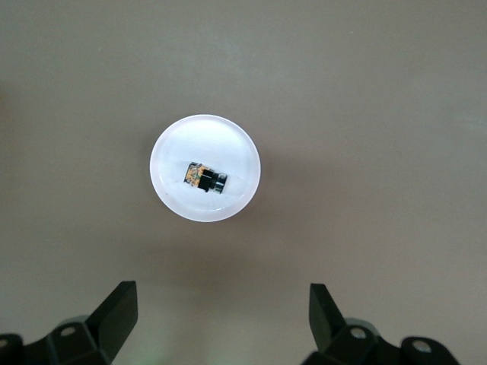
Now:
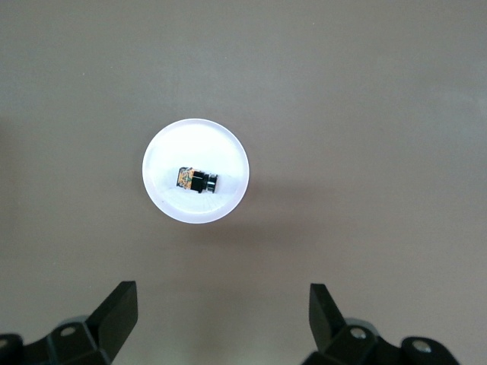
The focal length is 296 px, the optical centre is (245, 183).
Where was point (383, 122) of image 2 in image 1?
[402, 144]
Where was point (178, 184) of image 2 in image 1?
[185, 180]
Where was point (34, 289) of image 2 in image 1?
[25, 264]
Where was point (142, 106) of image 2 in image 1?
[158, 94]
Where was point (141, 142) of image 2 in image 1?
[152, 131]
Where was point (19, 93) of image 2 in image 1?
[26, 61]
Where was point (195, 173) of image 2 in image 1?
[204, 172]
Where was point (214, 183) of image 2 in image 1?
[223, 184]
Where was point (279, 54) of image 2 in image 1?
[309, 59]
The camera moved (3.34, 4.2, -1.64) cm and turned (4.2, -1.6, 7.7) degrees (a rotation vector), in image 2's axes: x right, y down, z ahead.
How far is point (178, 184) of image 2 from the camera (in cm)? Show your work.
Match in image 1: (185, 180)
Lens distortion: small
With the camera's turn undone = (185, 180) rotated by (-4.2, 1.6, -7.7) degrees = (195, 209)
Shift in y = 209 − 184 = 25 px
Pixels from centre = 209 − 183 = 26 px
Depth = (focal length × move down − pixels from centre × move ahead) ÷ shift = (296 × 4.2 − 26 × (-1.64)) ÷ 25 = (1243.2 − (-42.64)) ÷ 25 = 1285.84 ÷ 25 = 51.4 cm
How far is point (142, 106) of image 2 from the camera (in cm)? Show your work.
Match in image 1: (158, 94)
Lens distortion: small
With the camera's turn undone = (158, 94) rotated by (-4.2, 1.6, -7.7) degrees = (159, 129)
Shift in y = 129 − 106 = 23 px
Pixels from centre = 129 − 183 = -54 px
Depth = (focal length × move down − pixels from centre × move ahead) ÷ shift = (296 × 4.2 − (-54) × (-1.64)) ÷ 23 = (1243.2 − 88.56) ÷ 23 = 1154.64 ÷ 23 = 50.2 cm
